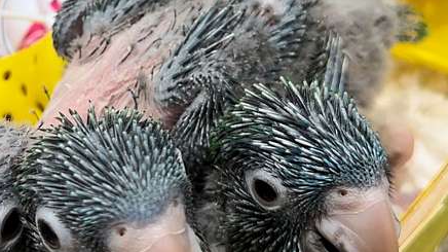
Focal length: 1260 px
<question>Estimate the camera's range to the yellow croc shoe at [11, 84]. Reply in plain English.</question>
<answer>The z-distance from the camera to the yellow croc shoe at [11, 84] is 28.5 centimeters.</answer>
